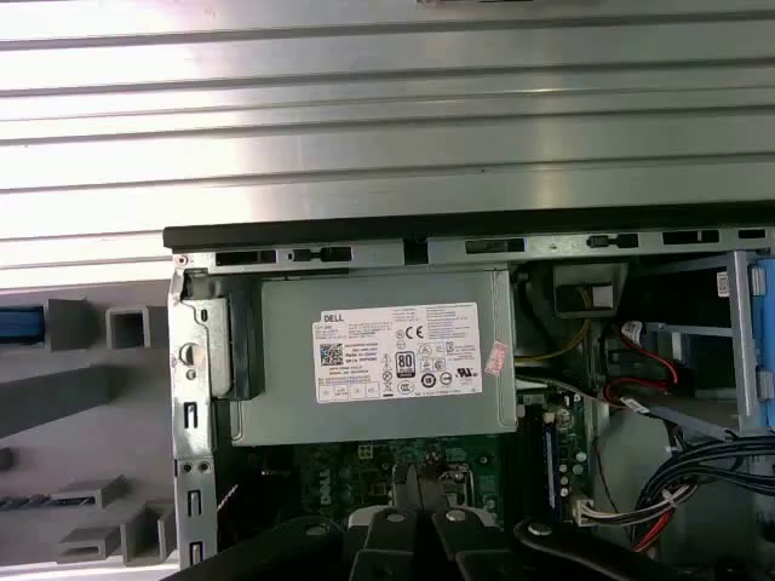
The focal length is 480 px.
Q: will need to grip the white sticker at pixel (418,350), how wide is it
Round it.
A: 4cm.
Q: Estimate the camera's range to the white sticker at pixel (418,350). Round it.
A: 22cm.
